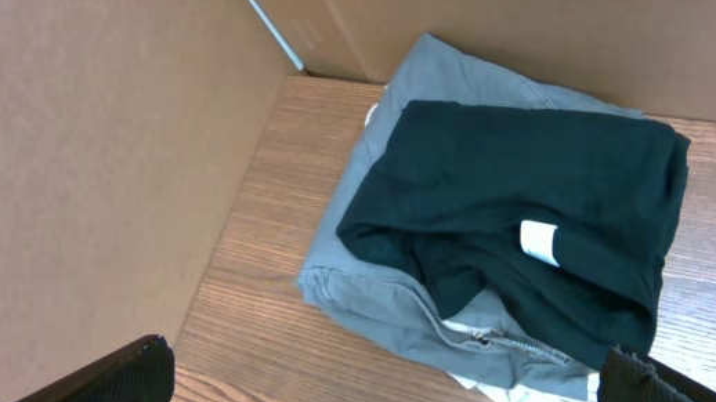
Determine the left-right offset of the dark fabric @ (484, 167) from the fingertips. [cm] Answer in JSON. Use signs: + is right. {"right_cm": 7.5}
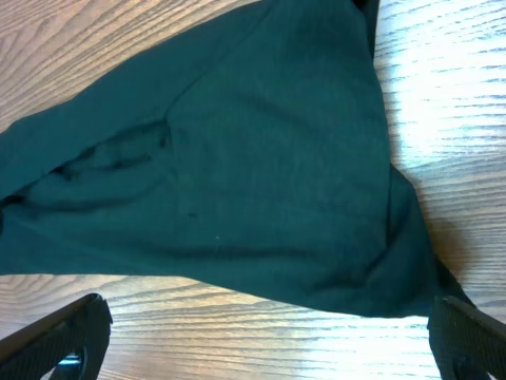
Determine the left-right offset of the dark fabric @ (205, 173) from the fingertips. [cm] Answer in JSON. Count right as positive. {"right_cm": -5.6}
